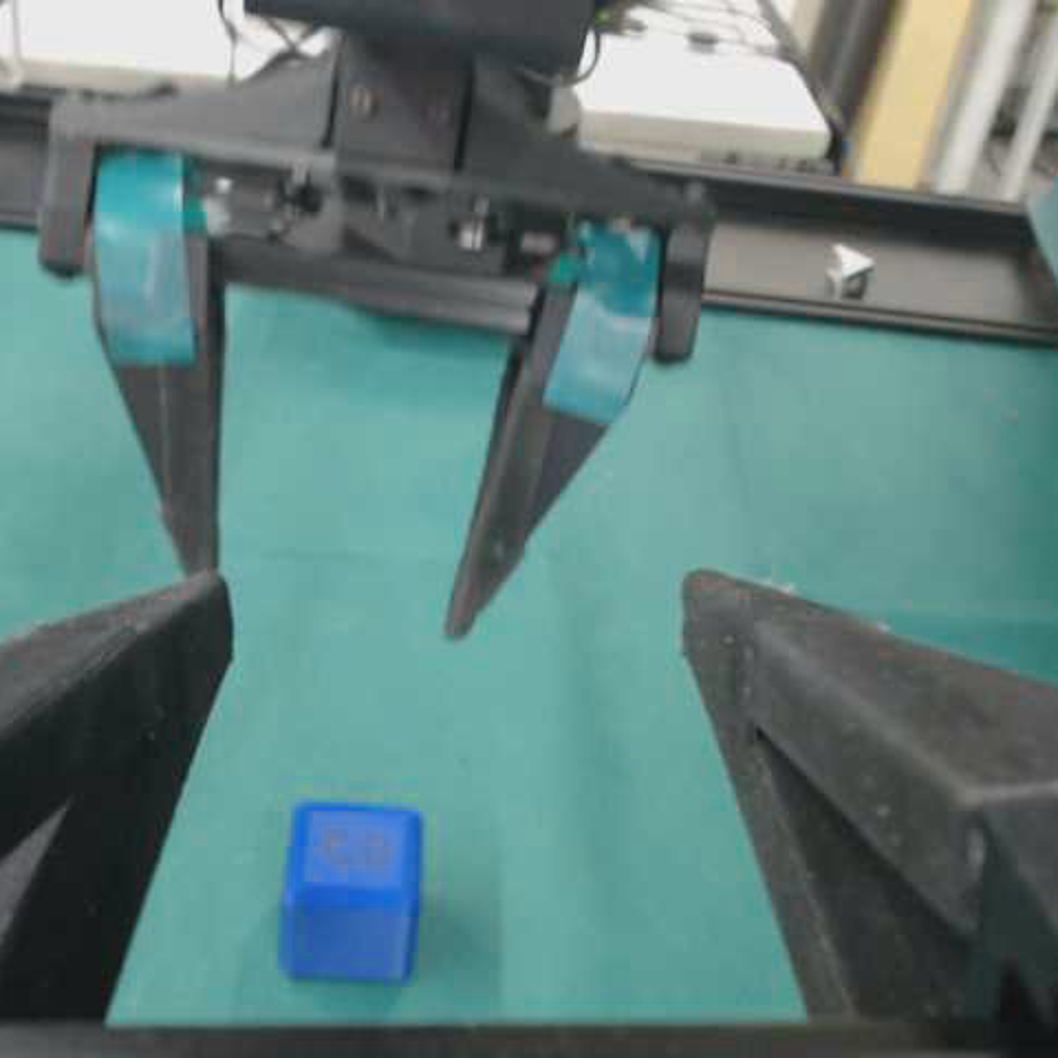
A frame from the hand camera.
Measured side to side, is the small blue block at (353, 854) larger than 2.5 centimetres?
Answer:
Yes.
